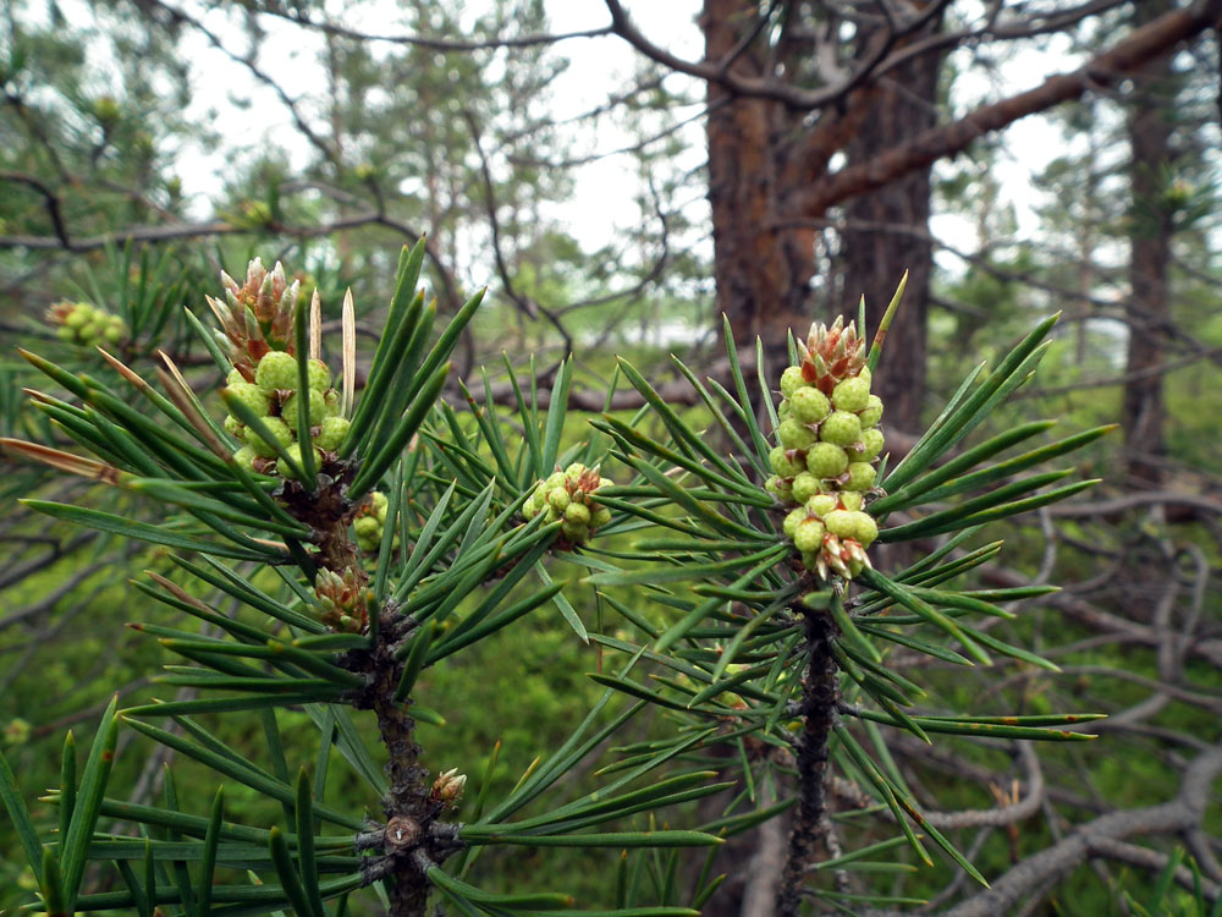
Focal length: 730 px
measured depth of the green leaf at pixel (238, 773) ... 0.110 meters
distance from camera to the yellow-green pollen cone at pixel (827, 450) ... 0.108 meters
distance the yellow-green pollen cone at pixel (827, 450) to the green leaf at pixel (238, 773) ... 0.101 meters
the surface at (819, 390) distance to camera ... 0.109 meters
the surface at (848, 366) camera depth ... 0.109 meters
